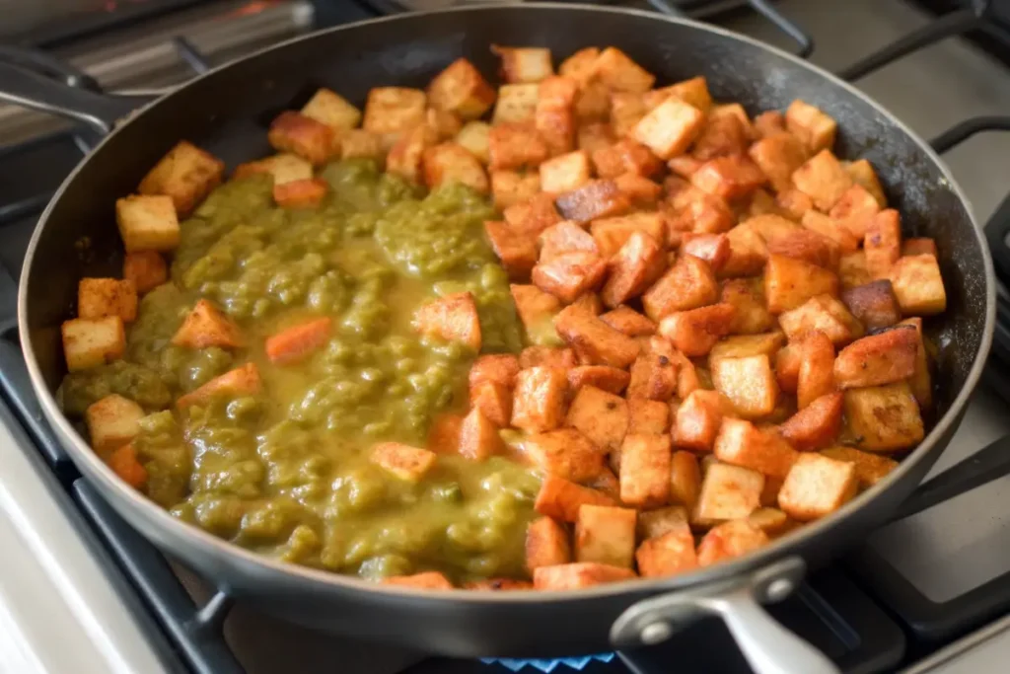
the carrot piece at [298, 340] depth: 0.455 m
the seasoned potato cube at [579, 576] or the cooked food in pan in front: the seasoned potato cube
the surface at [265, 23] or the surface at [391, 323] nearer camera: the surface at [391, 323]
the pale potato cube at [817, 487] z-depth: 0.411 m
